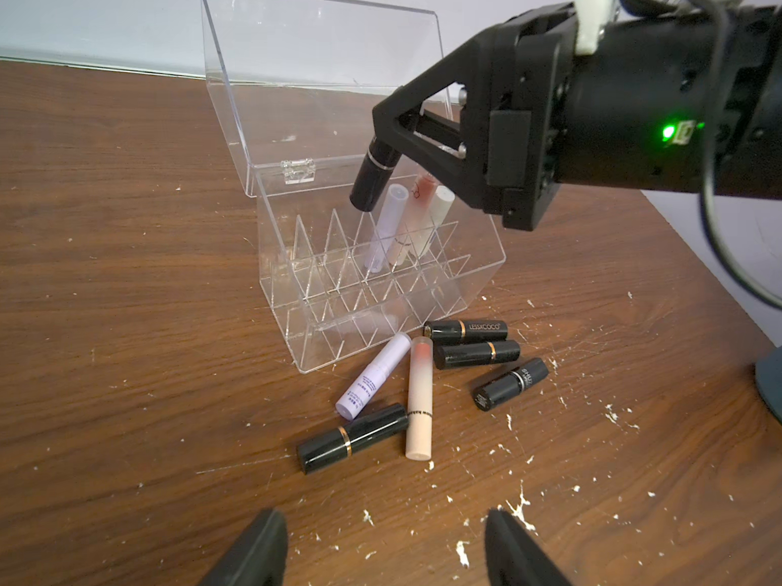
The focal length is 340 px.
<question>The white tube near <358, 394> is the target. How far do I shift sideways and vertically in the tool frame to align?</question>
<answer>1.6 centimetres left, then 6.8 centimetres down</answer>
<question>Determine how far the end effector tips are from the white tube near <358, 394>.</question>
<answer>approximately 15.4 centimetres</answer>
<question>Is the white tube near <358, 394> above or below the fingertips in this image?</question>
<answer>above</answer>
